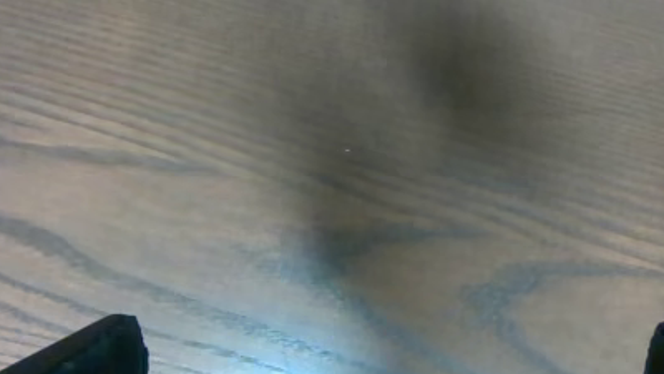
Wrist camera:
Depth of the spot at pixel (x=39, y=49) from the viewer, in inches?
about 12.5 inches

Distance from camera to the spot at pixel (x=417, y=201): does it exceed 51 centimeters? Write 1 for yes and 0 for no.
0

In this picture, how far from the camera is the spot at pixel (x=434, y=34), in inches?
about 12.0 inches

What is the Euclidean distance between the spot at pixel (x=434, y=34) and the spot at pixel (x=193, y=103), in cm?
about 14.2 centimeters

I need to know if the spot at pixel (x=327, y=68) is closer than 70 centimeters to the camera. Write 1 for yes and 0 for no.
1

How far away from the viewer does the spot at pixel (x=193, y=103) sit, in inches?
about 12.1 inches

